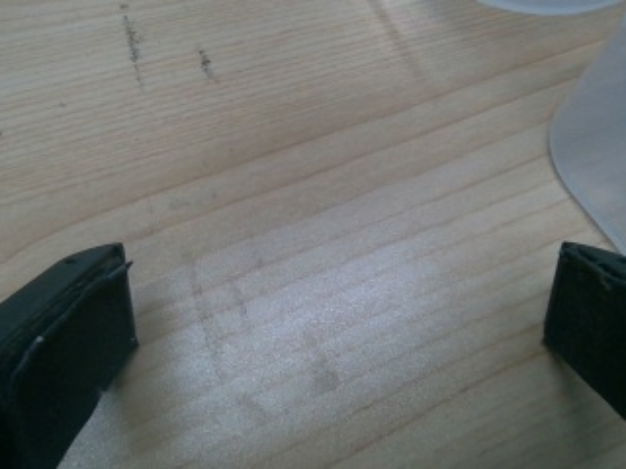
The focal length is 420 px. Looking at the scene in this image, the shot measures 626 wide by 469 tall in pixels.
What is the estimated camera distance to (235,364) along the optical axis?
0.315ft

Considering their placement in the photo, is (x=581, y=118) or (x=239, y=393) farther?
(x=581, y=118)

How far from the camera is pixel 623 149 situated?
4.71 inches

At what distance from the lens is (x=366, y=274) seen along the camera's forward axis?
0.107 m

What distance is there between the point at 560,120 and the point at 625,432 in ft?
0.273

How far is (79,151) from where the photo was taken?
117 millimetres

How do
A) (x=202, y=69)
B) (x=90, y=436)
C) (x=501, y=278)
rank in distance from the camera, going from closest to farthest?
1. (x=90, y=436)
2. (x=501, y=278)
3. (x=202, y=69)

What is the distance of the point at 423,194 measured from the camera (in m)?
0.117

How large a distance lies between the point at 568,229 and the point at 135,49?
0.457 ft

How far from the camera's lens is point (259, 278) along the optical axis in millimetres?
105

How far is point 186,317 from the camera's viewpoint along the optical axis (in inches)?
3.93

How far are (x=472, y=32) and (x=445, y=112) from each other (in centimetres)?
3.6

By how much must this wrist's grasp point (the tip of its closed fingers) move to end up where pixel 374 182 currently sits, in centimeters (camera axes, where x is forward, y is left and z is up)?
(0.5, -1.2, 2.1)

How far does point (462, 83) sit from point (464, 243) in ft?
0.180

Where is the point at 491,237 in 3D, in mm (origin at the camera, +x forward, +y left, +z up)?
(113, -47, -1)

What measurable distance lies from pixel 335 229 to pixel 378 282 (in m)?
0.018

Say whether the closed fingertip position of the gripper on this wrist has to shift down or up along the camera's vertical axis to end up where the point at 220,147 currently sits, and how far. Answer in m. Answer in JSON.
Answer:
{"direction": "up", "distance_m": 0.031}

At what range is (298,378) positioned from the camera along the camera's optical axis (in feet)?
0.314

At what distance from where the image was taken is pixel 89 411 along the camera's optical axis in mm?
70

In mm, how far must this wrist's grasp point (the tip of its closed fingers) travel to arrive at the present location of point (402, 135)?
43

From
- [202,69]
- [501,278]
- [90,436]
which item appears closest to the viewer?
[90,436]

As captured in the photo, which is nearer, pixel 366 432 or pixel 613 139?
pixel 366 432

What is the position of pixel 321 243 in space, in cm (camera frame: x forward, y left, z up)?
(11.0, -0.2, -0.2)

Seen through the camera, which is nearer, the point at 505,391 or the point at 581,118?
the point at 505,391

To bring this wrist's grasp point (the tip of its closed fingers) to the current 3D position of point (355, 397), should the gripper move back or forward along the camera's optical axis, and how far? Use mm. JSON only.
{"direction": "back", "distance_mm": 18}

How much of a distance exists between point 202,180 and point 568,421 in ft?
0.345

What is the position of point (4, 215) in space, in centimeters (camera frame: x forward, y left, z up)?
(10.7, 8.2, 0.5)
